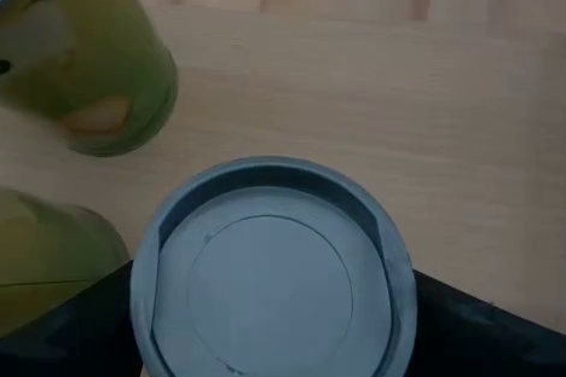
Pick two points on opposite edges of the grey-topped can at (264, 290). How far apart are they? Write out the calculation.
Physical size: about 5.7 cm
Endpoints: (132, 290), (414, 290)
Size in the image = 414 - 132 = 282 px
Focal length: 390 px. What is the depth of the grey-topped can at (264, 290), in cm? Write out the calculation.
Depth = focal length * physical size / size in the image = 390 * 5.7 / 282 = 7.9 cm
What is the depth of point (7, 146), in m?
0.189
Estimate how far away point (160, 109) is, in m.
0.172
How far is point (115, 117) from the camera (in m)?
0.153
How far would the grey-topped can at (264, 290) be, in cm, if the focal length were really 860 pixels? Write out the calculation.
Depth = focal length * physical size / size in the image = 860 * 5.7 / 282 = 17.4 cm
